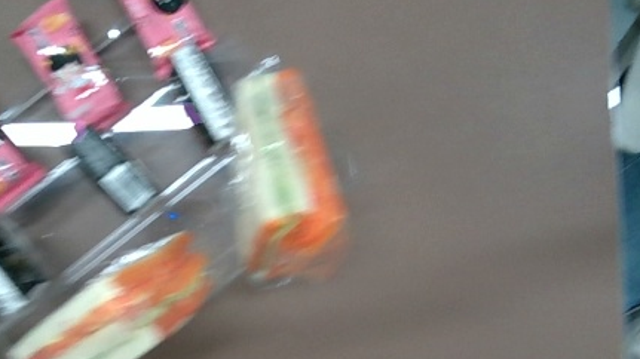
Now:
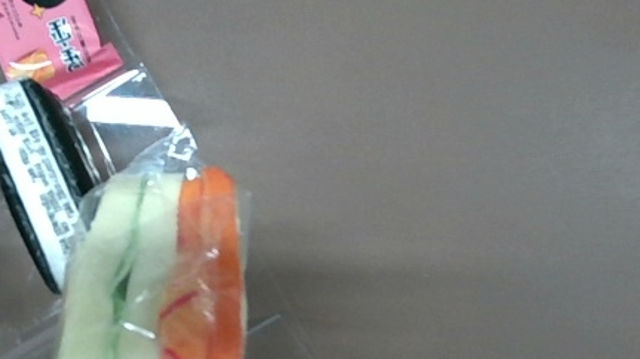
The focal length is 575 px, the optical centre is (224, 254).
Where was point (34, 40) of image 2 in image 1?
[166, 33]
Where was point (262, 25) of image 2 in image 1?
[280, 11]
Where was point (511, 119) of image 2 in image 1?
[437, 47]
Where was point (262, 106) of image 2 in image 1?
[287, 59]
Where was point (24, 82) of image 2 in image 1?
[192, 43]
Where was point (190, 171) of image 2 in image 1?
[276, 71]
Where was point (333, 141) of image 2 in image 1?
[332, 74]
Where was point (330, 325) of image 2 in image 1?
[346, 186]
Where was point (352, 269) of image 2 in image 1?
[355, 150]
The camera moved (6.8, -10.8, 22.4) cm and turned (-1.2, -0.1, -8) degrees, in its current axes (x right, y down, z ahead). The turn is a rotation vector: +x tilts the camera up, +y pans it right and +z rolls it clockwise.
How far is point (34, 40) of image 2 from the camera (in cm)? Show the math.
Same point in image 1: (166, 33)
Lens distortion: small
With the camera's turn undone = (166, 33) rotated by (1.2, 0.1, 8) degrees = (199, 13)
Disparity in x = 199 − 34 = 165 px
Pixels from centre = 199 − 224 = -25 px
Depth = (focal length × move right − pixels from centre × move ahead) / disparity = (575 × 6.8 − (-25) × 22.4) / 165 = (3910 − (-560)) / 165 = 4470 / 165 = 27.1 cm
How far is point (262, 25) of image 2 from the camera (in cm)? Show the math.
Same point in image 1: (280, 11)
Lens distortion: small
With the camera's turn undone = (280, 11) rotated by (1.2, 0.1, 8) degrees = (316, 7)
Disparity in x = 316 − 262 = 54 px
Pixels from centre = 316 − 224 = 92 px
Depth = (focal length × move right − pixels from centre × move ahead) / disparity = (575 × 6.8 − 92 × 22.4) / 54 = (3910 − 2060.8) / 54 = 1849.2 / 54 = 34.2 cm
